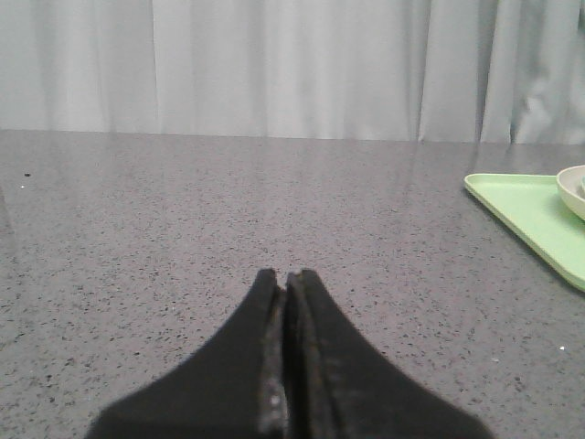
Say which is more distant from the camera: the surface at <497, 272> or the surface at <356, 103>. surface at <356, 103>
Which object, the surface at <549, 71> or the surface at <148, 202>, has more distance to the camera? surface at <549, 71>
How far is the surface at <481, 248> from where the picture was taken? I need it in m. Number only. 0.383
what is distance of the surface at <358, 324> to the camera
I need it in m. Number only. 0.278
What distance separates the surface at <116, 376> from the camera? I need it in m. Number only. 0.233
Estimate, in the real 3D scene, the distance from the surface at <549, 71> to the surface at <358, 324>. I need it in m. Number only. 0.665
